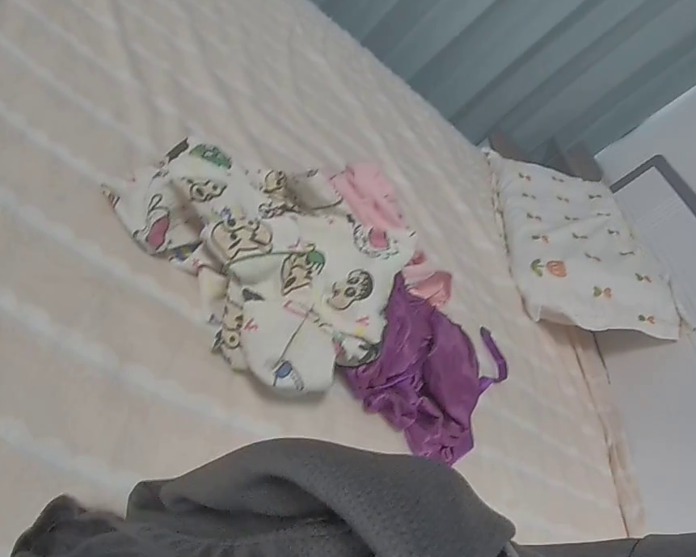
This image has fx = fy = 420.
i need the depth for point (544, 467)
54.8cm

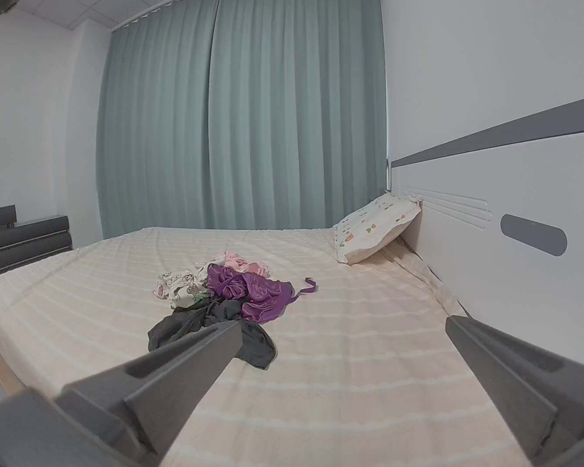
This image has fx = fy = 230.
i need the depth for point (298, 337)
50.8cm

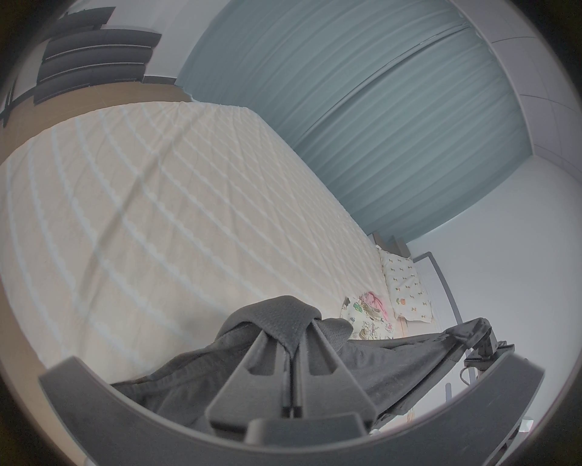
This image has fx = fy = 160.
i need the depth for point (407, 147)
109.2cm

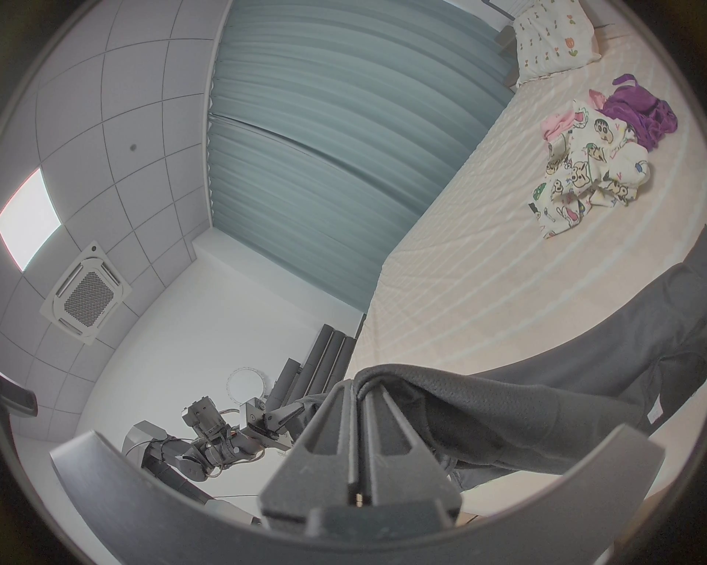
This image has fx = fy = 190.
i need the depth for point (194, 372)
185.3cm

